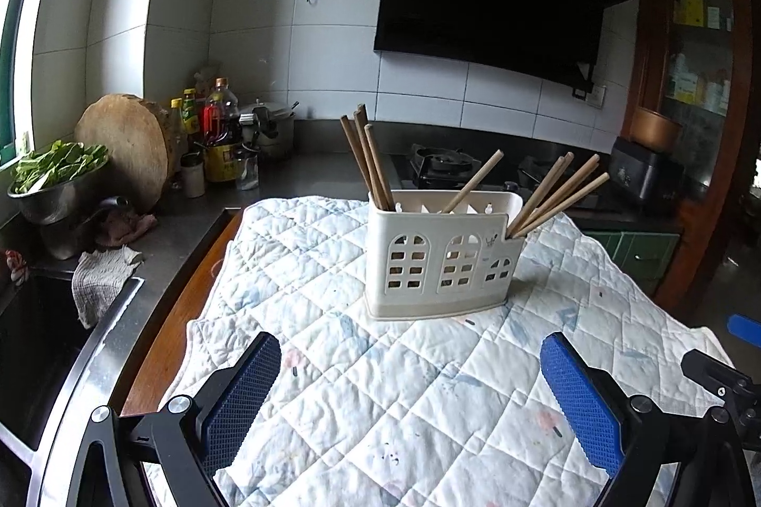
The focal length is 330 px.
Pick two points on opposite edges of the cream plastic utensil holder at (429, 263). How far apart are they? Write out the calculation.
Real span ≈ 15.6 cm
Edge pixels: (445, 190), (445, 315)
Span in the image = 315 - 190 = 125 px
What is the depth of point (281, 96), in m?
1.026
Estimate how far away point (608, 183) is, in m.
1.124
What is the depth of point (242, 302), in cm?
37.9
